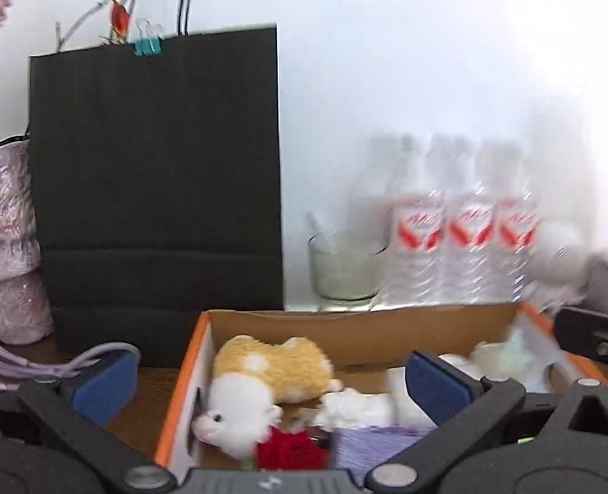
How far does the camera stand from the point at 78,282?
0.396m

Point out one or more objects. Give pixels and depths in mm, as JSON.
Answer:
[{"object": "yellow-and-white plush toy", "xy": [267, 370], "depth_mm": 341}, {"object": "orange-rimmed cardboard box", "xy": [353, 323], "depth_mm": 398}]

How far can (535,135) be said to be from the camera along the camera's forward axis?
468mm

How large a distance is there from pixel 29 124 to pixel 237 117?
0.695ft

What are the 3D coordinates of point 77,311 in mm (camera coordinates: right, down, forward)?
(-242, 70, 404)

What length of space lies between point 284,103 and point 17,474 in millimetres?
447

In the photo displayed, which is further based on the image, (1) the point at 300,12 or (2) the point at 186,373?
(1) the point at 300,12

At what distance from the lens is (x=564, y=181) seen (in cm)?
49.0

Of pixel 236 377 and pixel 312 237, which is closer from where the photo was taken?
pixel 236 377

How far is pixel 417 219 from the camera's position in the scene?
1.454 ft

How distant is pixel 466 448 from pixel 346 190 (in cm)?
43.4

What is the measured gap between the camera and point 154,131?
0.353 metres

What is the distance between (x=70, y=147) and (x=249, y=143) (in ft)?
0.576

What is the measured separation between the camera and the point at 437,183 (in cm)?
45.0

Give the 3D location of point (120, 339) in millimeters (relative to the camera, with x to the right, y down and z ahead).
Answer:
(-192, 98, 411)

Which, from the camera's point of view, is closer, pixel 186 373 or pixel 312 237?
pixel 186 373

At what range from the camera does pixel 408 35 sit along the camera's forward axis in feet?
1.399

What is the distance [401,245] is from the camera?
0.454m
